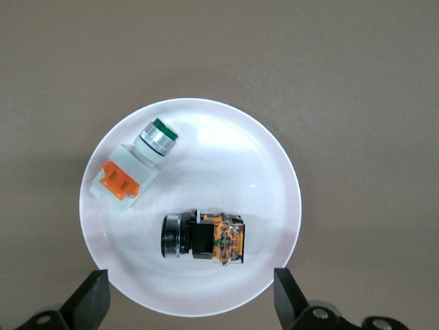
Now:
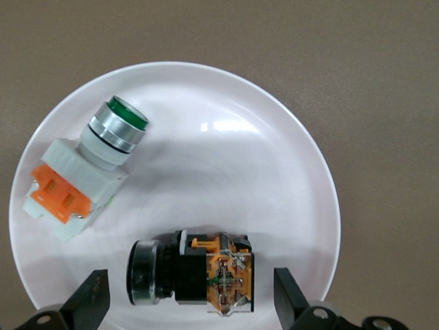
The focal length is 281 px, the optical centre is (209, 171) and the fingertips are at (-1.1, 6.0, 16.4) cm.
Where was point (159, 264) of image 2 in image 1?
[182, 230]
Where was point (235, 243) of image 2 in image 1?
[232, 218]
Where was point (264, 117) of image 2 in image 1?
[255, 136]
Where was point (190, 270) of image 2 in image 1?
[203, 234]
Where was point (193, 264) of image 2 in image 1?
[205, 230]
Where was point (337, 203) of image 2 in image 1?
[300, 197]
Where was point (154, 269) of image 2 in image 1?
[179, 233]
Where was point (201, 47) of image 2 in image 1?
[214, 87]
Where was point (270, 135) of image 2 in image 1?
[258, 148]
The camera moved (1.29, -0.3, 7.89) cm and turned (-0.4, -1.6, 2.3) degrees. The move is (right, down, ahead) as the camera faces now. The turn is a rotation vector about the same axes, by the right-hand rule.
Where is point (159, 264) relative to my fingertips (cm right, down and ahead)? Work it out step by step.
Same point in image 1: (182, 230)
Lens distortion: small
With the camera's turn undone = (182, 230) rotated by (0.4, 1.6, -2.3) degrees = (192, 229)
Shift in y = 229 − 264 = -35 px
Pixels from centre = 229 − 171 = 58 px
Depth = (focal length × move down − pixels from centre × move ahead) ÷ shift = (281 × (-0.3) − 58 × 7.89) ÷ (-35) = (-84.3 − 457.62) ÷ (-35) = -541.92 ÷ (-35) = 15.5 cm
Right of the camera = (x − centre x) × depth ÷ focal length = (159 − 209) × 15.5 ÷ 281 = -2.8 cm
Down from the camera = (y − centre y) × depth ÷ focal length = (264 − 171) × 15.5 ÷ 281 = 5.1 cm
From the fingertips = (right, down, depth) − fingertips = (-2.8, 5.1, 15.5) − (-1.1, 6.0, 16.4) = (-1.7, -0.9, -0.9) cm
Between the fingers? yes
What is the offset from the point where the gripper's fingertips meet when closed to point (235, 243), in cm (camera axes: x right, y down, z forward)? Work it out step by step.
Same point in image 1: (232, 218)
Lens distortion: small
With the camera's turn undone = (232, 218) rotated by (0.4, 1.6, -2.3) degrees = (242, 215)
Shift in y = 215 − 243 = -28 px
Pixels from centre = 215 − 171 = 44 px
Depth = (focal length × move down − pixels from centre × move ahead) ÷ shift = (281 × (-0.3) − 44 × 7.89) ÷ (-28) = (-84.3 − 347.16) ÷ (-28) = -431.46 ÷ (-28) = 15.4 cm
Right of the camera = (x − centre x) × depth ÷ focal length = (235 − 209) × 15.4 ÷ 281 = 1.4 cm
Down from the camera = (y − centre y) × depth ÷ focal length = (243 − 171) × 15.4 ÷ 281 = 3.9 cm
From the fingertips = (right, down, depth) − fingertips = (1.4, 3.9, 15.4) − (-1.1, 6.0, 16.4) = (2.5, -2.1, -1.0) cm
Between the fingers? no
